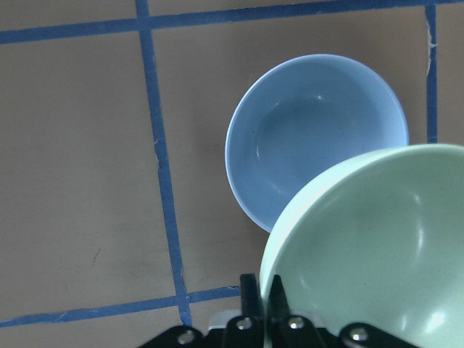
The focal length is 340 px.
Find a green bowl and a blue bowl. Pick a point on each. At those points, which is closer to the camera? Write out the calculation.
Green bowl: pixel (365, 246), depth ≈ 17.9 cm
Blue bowl: pixel (320, 110), depth ≈ 27.7 cm
Depths: 17.9 < 27.7
Closer: green bowl
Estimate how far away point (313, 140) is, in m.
0.285
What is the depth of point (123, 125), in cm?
28.1
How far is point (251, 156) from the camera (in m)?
0.276
